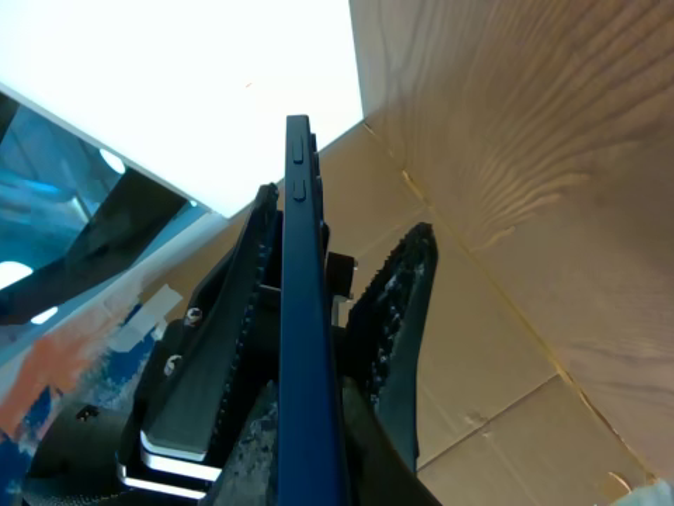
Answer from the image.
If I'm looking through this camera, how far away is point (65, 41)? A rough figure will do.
It's about 39 centimeters away.
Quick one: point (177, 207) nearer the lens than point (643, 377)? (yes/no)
No.
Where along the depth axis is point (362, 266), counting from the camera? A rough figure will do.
92 centimeters or so.
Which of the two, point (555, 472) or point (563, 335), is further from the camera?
Point (555, 472) is deeper.
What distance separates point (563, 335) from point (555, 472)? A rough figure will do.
About 30 centimeters, straight-line.
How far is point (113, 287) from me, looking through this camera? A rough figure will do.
Close to 93 centimeters.
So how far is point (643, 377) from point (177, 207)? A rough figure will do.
Approximately 82 centimeters.
